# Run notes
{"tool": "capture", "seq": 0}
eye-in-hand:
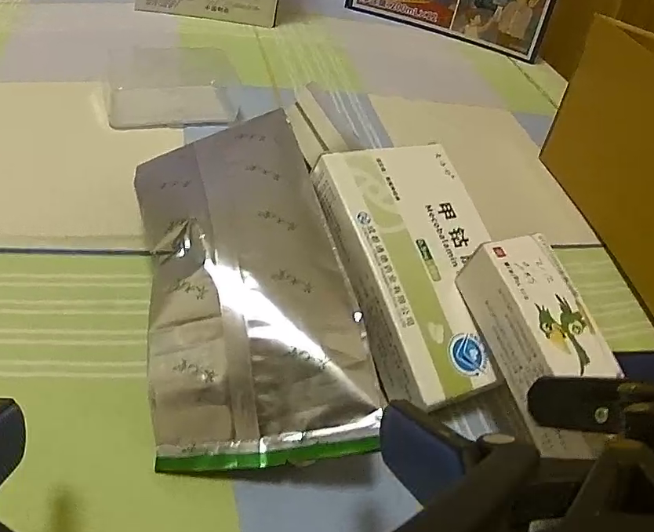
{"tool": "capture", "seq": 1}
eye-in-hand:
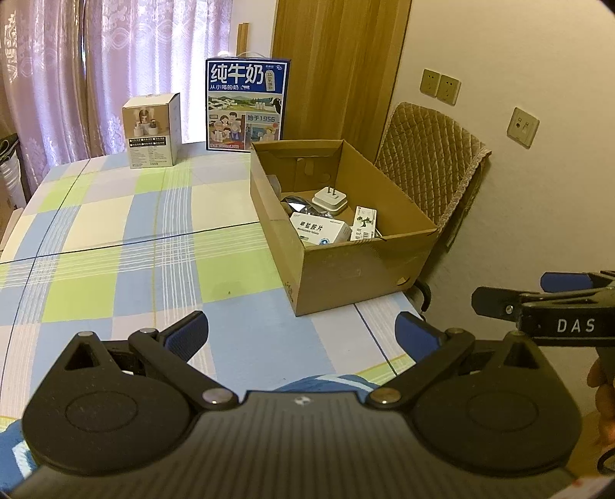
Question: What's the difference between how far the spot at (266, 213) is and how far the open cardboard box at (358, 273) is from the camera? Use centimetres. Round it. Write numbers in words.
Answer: Ten centimetres

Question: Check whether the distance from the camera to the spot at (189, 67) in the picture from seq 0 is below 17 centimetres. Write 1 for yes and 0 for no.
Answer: 0

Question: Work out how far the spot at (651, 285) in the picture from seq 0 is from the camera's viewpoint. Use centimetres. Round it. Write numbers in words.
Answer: Thirty-three centimetres

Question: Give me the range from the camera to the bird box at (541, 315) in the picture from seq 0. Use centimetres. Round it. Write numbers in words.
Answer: Twenty-two centimetres

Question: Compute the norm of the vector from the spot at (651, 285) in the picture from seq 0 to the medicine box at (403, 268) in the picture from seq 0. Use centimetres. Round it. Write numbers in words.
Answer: Twenty centimetres

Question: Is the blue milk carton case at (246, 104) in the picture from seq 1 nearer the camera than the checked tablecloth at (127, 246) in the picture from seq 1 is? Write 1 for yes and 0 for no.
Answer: 0

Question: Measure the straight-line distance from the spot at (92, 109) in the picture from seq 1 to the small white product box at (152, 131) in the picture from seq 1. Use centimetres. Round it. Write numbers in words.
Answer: One hundred four centimetres

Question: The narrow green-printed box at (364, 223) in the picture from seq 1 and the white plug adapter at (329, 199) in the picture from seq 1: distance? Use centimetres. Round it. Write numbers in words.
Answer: Thirteen centimetres

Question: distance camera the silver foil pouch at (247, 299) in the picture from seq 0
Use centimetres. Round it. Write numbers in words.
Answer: Twenty-one centimetres

